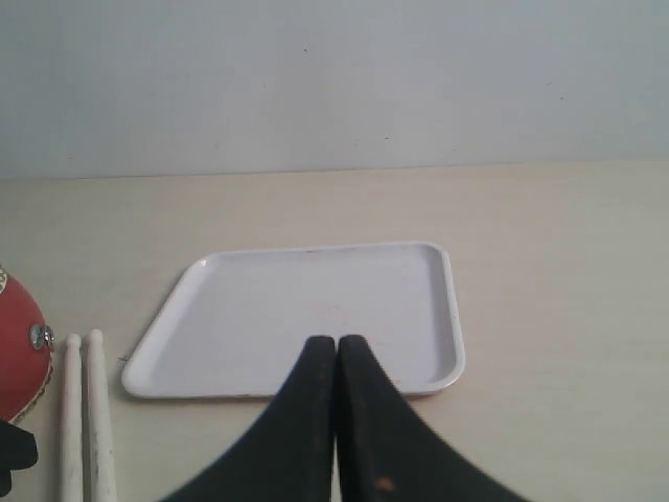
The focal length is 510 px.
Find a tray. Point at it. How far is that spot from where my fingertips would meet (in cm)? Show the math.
Where the fingertips would meet: pixel (339, 375), depth ≈ 12.0 cm
Tray: pixel (226, 337), depth ≈ 43.7 cm
Forward = object depth − fingertip depth = 43.7 − 12.0 = 31.7 cm
Right of the fingertips ≈ -9.1 cm
Down from the fingertips ≈ 5.7 cm
Distance = √(forward² + right² + down²) = √(31.7² + (-9.1)² + 5.7²) = 33.5 cm
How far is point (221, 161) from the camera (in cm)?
76.1
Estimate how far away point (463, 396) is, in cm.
35.3
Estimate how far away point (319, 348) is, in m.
0.107
